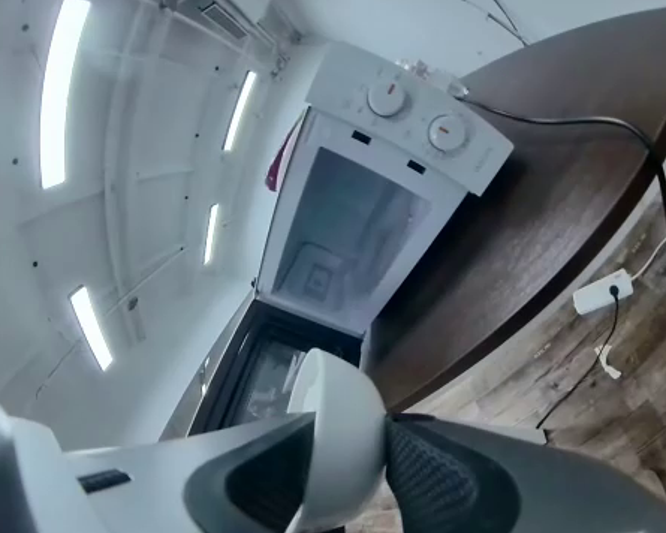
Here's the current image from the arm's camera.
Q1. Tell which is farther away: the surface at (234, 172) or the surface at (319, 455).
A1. The surface at (234, 172)

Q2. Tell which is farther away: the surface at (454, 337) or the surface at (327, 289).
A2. The surface at (327, 289)

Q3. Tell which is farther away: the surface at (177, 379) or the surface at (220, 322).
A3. The surface at (220, 322)

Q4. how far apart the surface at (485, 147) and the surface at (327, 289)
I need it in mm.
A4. 435 mm

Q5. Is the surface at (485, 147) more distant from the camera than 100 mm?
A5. Yes

